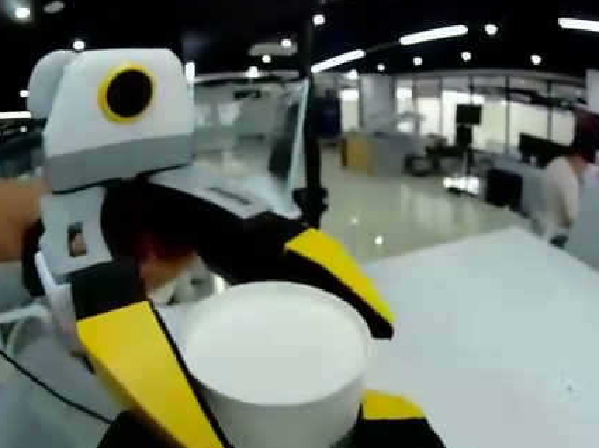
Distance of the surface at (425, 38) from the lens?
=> Close to 354.6cm.
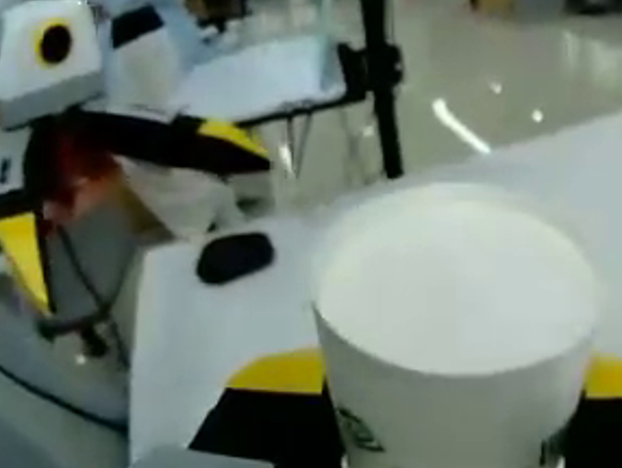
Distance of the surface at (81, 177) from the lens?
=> Close to 27.8cm.
